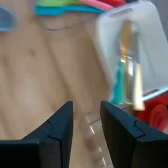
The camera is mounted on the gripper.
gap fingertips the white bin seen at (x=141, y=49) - 0.346 meters
